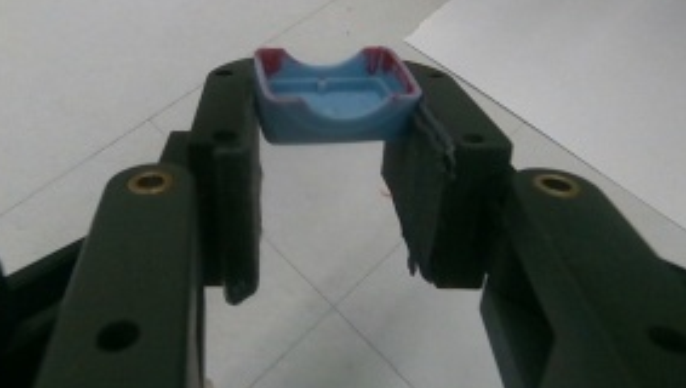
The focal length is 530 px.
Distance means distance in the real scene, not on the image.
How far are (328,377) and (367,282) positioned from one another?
2.9 centimetres

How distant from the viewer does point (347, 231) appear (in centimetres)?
16.3

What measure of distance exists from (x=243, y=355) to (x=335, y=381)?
0.083ft

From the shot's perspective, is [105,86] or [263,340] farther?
[105,86]

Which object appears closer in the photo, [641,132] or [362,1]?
[641,132]

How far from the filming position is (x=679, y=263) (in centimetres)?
16.7

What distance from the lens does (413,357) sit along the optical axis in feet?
0.48

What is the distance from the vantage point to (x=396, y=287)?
15.6cm

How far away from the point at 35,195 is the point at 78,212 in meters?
0.02

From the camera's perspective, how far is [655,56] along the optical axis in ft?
0.69

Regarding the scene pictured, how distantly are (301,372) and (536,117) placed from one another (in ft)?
0.39

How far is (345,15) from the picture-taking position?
21.3 centimetres

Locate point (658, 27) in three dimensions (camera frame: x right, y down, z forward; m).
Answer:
(0.125, -0.067, 0.219)

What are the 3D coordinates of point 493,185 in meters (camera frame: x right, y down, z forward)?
(0.020, -0.001, 0.072)

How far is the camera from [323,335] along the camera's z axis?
14.7 cm

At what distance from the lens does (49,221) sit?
0.16 meters

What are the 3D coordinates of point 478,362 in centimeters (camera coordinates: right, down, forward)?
(3.5, 4.4, 14.6)

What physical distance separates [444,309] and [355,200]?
0.138 ft

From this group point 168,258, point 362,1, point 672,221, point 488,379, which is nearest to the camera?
point 168,258

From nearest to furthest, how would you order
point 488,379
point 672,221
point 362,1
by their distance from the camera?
1. point 488,379
2. point 672,221
3. point 362,1

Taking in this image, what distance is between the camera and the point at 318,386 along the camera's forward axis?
0.14 m

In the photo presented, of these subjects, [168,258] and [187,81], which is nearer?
[168,258]

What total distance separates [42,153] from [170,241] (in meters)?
0.14
